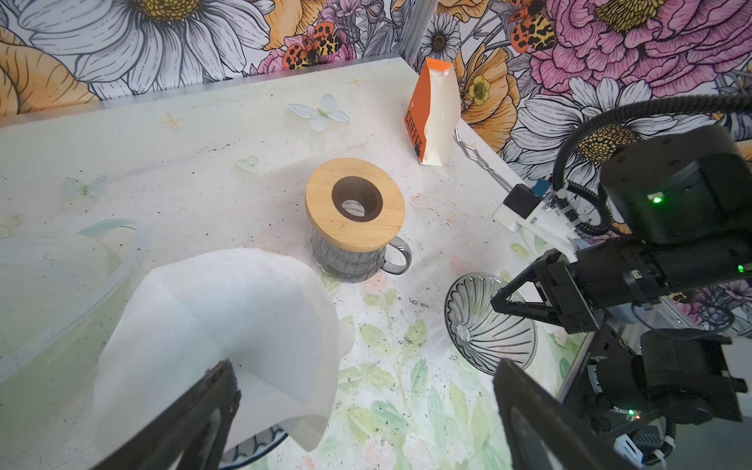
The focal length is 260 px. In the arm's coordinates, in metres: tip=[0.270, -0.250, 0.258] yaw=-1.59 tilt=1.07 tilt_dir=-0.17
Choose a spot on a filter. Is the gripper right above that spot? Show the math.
Filter: pixel (228, 318)
Going straight down, the gripper lands at: (338, 389)
Gap right in the image: about -0.068 m
Gap up in the image: about 0.041 m
Image right, in the arm's axes = (cos(yaw), sin(yaw)) = (cos(-1.59), sin(-1.59)) = (-0.019, -1.000)
Image up, in the arm's axes = (-sin(yaw), cos(yaw)) = (1.000, -0.019)
Move = gap right * image right + gap up * image up = -0.068 * (-0.019, -1.000) + 0.041 * (1.000, -0.019) = (0.042, 0.067) m
New position = tip + move = (0.270, -0.250) + (0.042, 0.067) = (0.312, -0.183) m
Length of the move = sqrt(0.042^2 + 0.067^2) = 0.079 m
Lined up (within 0.02 m)? 0.079 >= 0.02, so no
